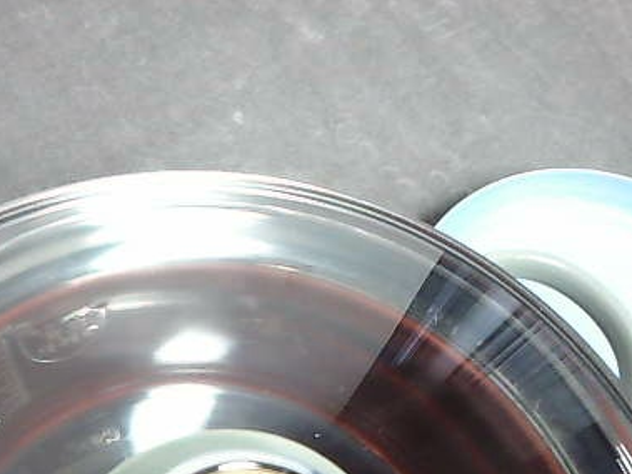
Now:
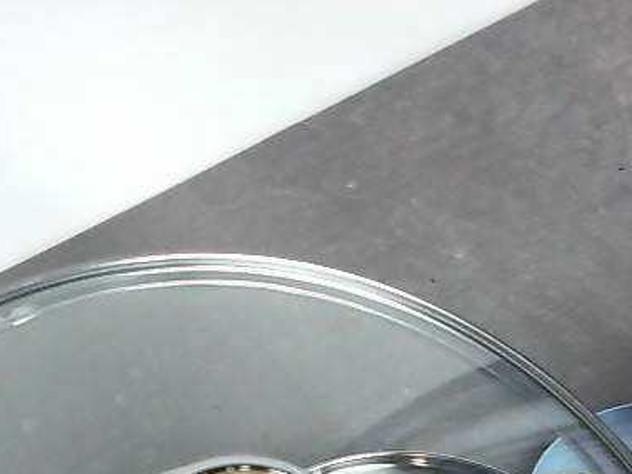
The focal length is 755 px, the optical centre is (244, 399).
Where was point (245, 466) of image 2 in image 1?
moved
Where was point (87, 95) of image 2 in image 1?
out of view
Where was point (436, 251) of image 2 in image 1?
out of view
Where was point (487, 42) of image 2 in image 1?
out of view
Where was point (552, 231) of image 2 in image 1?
out of view
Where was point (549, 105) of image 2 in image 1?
out of view
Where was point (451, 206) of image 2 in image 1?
out of view
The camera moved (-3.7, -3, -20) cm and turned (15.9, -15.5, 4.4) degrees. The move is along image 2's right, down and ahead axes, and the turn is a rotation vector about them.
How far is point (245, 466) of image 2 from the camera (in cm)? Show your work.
Same point in image 1: it moved, so can't triangulate
Depth ≈ 12.2 cm
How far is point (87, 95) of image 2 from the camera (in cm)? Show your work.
Same point in image 1: out of view, so can't triangulate
Depth ≈ 69.3 cm
